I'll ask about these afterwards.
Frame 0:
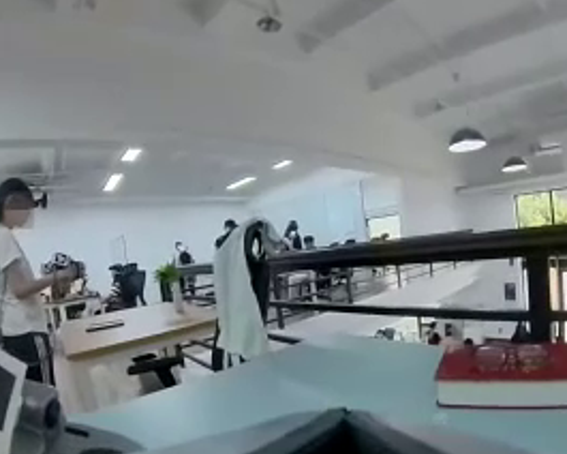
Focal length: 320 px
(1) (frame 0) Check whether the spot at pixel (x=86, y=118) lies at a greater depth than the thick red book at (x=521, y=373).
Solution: Yes.
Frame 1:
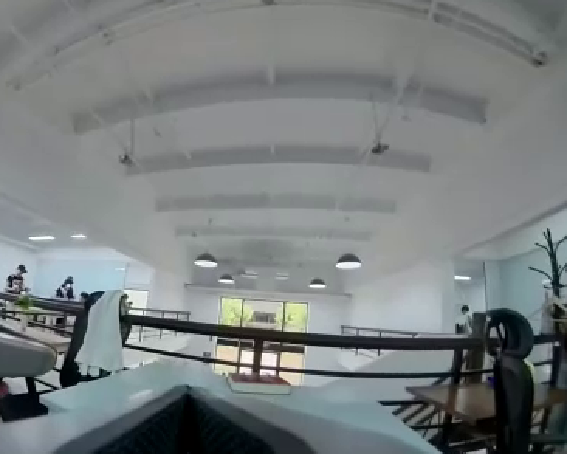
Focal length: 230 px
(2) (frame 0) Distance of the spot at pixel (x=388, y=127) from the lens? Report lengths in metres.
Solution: 5.27 m.
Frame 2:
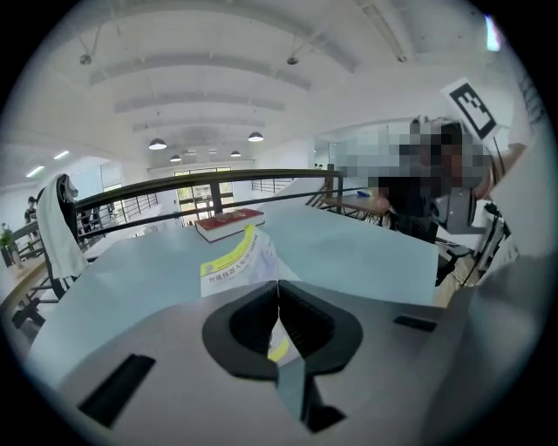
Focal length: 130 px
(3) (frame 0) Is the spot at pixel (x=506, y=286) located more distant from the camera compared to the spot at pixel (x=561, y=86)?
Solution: Yes.
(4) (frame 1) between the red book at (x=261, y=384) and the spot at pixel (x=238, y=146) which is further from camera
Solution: The spot at pixel (x=238, y=146).
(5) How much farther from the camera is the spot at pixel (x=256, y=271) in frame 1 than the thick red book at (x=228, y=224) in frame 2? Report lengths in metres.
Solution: 6.64 m.
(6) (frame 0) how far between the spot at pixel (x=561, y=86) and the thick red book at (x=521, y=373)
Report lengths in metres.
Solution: 6.48 m.
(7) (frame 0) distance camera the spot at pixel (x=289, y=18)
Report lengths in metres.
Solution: 3.67 m.
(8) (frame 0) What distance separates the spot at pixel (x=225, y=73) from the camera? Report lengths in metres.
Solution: 3.80 m.
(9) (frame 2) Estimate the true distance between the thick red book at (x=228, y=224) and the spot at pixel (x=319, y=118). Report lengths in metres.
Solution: 4.45 m.
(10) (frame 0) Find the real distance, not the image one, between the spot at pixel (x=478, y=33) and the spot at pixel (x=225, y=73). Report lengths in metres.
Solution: 3.38 m.
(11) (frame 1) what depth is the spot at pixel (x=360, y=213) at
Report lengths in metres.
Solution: 6.08 m.
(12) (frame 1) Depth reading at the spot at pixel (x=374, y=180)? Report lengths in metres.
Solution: 5.08 m.
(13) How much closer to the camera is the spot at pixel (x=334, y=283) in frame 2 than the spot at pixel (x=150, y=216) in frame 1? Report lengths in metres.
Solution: 4.84 m.
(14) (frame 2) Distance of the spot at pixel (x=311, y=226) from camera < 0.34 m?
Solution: No.
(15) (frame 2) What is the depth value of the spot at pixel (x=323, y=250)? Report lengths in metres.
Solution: 0.40 m.
